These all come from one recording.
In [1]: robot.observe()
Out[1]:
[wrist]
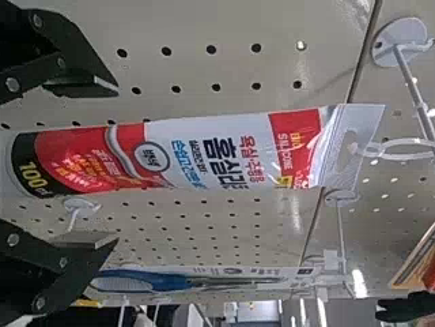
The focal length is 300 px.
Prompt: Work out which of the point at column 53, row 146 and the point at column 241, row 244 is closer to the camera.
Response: The point at column 53, row 146

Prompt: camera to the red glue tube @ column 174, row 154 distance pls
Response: 0.122 m

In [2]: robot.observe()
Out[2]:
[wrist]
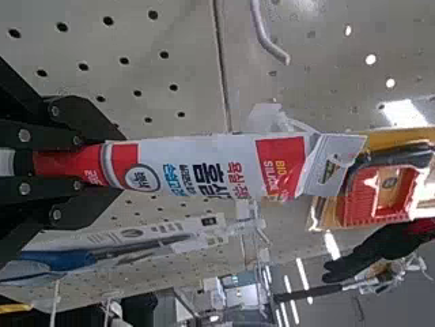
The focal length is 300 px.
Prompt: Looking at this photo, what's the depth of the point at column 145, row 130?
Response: 0.274 m

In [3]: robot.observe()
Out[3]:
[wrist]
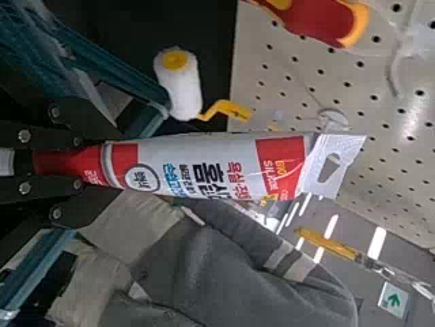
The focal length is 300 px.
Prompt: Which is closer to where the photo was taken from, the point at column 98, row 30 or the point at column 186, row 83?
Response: The point at column 186, row 83

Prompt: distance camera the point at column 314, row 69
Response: 0.287 m

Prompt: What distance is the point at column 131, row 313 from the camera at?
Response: 0.699 m

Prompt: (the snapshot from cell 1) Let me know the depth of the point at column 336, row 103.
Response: 0.215 m

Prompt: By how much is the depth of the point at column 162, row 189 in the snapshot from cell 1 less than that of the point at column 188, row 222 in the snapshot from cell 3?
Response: 0.534 m

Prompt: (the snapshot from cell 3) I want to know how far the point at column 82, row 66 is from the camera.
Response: 0.275 m

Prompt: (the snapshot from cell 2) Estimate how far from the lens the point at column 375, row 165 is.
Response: 0.222 m

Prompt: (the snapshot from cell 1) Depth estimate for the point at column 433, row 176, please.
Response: 0.274 m

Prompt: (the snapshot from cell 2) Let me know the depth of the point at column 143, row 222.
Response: 0.396 m

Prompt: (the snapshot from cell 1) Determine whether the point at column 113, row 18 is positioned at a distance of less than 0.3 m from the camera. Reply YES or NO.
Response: YES

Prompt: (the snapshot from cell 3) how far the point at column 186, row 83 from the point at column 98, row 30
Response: 0.245 m

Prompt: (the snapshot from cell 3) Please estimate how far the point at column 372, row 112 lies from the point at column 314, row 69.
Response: 0.076 m

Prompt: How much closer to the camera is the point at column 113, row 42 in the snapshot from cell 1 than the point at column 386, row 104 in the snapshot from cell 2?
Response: 0.092 m

